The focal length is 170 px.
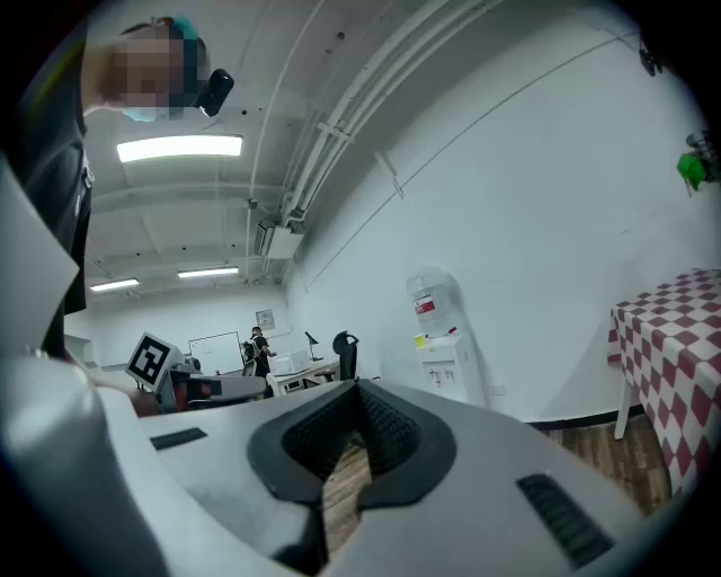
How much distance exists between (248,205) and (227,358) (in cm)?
326.9

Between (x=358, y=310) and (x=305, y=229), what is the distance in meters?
1.929

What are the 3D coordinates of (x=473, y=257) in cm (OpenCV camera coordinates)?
(74.2, -24.5, 98.7)

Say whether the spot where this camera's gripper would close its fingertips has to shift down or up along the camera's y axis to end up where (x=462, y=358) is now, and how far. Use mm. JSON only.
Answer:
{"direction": "down", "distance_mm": 332}

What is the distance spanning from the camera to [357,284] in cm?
198.9

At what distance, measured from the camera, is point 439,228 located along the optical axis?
1.145 meters

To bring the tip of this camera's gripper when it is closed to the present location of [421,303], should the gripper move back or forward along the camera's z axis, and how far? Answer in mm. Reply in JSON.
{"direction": "forward", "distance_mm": 967}

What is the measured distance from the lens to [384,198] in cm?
150.6

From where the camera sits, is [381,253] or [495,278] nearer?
[495,278]

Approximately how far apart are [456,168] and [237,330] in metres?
4.803

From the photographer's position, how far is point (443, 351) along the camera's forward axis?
3.077ft

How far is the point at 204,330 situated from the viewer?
9.990ft

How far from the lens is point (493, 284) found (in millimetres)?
903

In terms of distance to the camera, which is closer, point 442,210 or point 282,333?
point 442,210

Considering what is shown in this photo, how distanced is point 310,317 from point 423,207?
2.754 m

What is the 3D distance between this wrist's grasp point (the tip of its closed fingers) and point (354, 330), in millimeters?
2092

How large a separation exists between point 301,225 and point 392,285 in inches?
77.09

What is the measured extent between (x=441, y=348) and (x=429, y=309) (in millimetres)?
254

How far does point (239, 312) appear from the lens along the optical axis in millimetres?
3669

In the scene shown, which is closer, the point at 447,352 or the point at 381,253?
the point at 447,352

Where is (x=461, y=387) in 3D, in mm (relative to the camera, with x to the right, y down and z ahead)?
(607, 559, 868)

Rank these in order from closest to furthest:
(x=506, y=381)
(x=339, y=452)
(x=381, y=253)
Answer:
(x=339, y=452) < (x=506, y=381) < (x=381, y=253)

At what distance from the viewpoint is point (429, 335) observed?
3.618 feet

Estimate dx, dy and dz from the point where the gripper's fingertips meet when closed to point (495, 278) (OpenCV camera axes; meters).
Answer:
(0.841, -0.151, 0.789)

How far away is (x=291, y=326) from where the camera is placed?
4.312 meters

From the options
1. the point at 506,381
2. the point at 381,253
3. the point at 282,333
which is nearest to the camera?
the point at 506,381

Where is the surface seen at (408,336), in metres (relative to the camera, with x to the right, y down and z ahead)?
(0.432, 0.379, 1.492)
